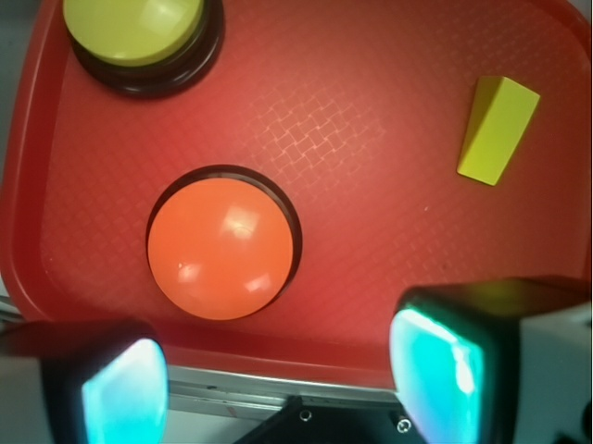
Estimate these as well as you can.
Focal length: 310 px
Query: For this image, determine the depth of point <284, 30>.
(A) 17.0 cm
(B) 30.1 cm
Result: A
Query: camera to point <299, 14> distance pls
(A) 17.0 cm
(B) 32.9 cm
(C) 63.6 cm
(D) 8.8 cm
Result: A
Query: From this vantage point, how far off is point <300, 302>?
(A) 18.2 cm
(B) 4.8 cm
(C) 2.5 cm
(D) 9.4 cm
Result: A
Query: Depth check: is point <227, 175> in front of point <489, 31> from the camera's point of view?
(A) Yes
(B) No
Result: A
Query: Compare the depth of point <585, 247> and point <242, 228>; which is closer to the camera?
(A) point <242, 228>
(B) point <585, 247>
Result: A
